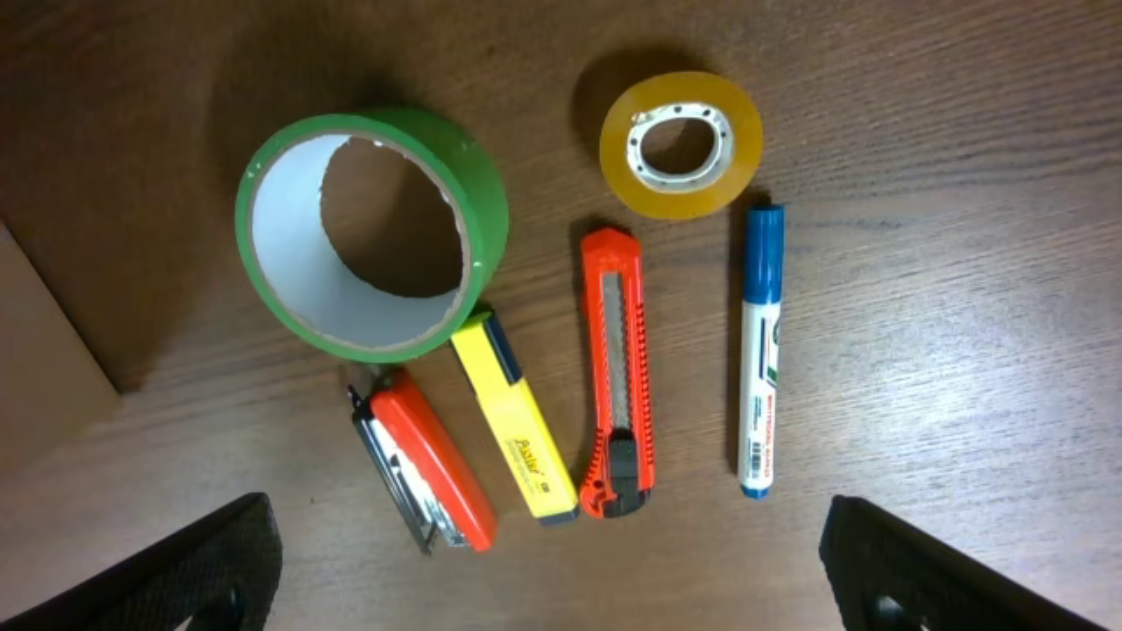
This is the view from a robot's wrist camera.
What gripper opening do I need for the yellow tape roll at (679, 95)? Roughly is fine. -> 6 cm
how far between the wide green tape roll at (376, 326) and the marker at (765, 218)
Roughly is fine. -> 16 cm
